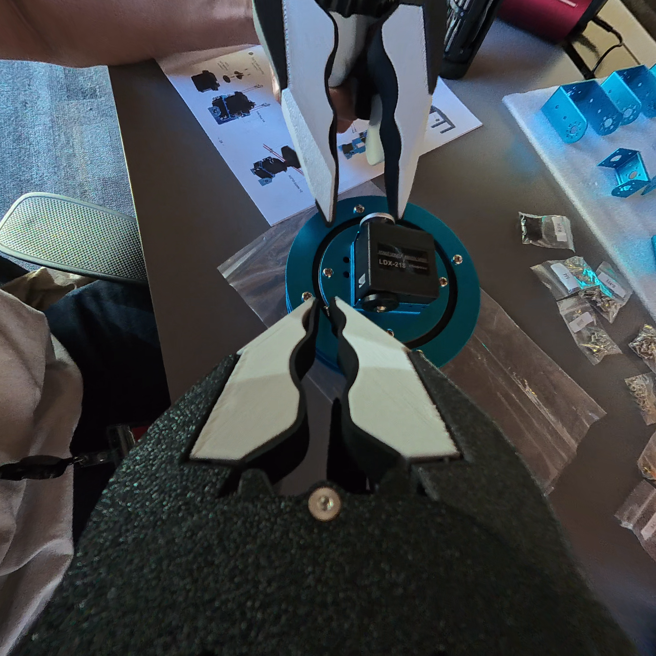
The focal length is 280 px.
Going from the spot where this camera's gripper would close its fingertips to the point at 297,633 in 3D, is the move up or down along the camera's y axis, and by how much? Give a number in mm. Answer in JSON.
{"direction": "down", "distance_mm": 57}

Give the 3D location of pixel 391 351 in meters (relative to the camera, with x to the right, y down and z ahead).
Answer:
(0.022, 0.008, 0.096)

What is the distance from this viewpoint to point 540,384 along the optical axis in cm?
24.0

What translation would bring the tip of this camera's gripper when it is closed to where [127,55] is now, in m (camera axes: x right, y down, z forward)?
(-0.198, -0.255, 0.121)

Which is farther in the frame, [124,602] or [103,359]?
[103,359]

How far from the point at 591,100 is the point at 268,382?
512mm

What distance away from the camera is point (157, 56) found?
11.23 inches

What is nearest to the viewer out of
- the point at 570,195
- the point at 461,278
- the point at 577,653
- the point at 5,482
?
the point at 577,653

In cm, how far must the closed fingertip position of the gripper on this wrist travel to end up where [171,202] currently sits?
19.4

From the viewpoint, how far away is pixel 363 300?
0.471ft

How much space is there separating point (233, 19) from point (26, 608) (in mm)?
554

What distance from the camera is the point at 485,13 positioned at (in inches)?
11.34

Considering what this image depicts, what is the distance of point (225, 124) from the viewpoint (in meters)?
0.28

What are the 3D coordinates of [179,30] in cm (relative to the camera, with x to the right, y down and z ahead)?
(-14.1, -28.4, 26.2)

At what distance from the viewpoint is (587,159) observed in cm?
32.3

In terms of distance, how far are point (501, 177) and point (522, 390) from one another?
0.23 m

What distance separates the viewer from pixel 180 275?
0.23m

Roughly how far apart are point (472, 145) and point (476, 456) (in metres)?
0.37

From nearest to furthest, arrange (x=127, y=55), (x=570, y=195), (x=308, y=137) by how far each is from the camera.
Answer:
1. (x=308, y=137)
2. (x=127, y=55)
3. (x=570, y=195)

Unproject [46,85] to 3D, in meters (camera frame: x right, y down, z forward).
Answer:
(-1.190, -1.027, 1.164)

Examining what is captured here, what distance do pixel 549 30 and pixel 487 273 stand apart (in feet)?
1.28

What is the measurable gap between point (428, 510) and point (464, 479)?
1.4 cm

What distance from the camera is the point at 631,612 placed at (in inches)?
7.80

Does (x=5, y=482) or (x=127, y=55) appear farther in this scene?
(x=127, y=55)

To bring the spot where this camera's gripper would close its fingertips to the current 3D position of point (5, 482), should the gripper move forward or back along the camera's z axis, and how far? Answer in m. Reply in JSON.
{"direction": "forward", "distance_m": 0.064}

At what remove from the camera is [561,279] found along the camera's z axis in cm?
26.5

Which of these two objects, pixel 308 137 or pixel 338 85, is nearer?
pixel 308 137
